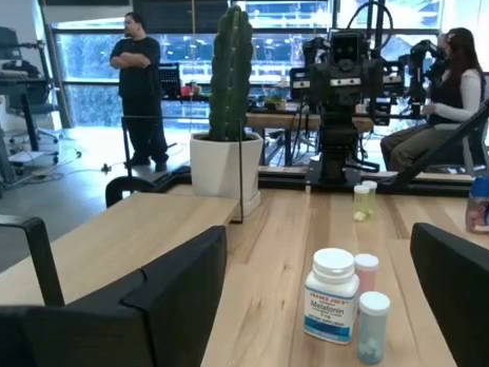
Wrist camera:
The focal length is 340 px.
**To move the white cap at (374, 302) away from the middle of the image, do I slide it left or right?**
Right.

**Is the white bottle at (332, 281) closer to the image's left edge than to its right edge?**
No.

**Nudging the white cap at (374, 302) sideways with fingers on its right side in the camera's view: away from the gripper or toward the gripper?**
Toward the gripper.

